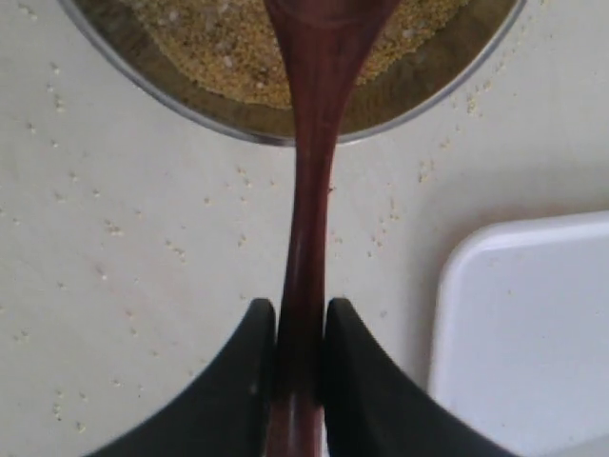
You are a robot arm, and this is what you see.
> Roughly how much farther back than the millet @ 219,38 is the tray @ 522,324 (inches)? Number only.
5.1
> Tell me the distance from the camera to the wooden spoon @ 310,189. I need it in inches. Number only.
4.1
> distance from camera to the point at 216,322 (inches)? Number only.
8.6
